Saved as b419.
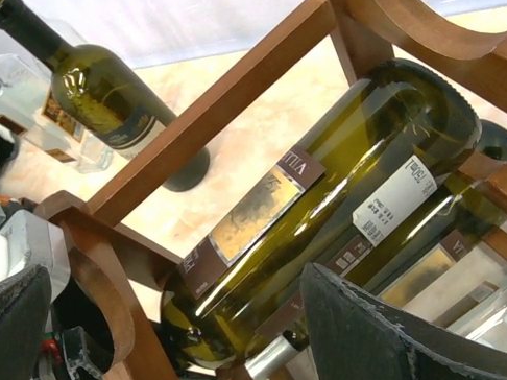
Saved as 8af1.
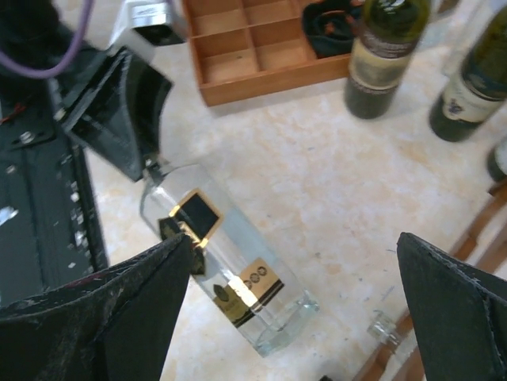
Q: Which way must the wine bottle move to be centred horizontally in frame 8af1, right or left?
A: left
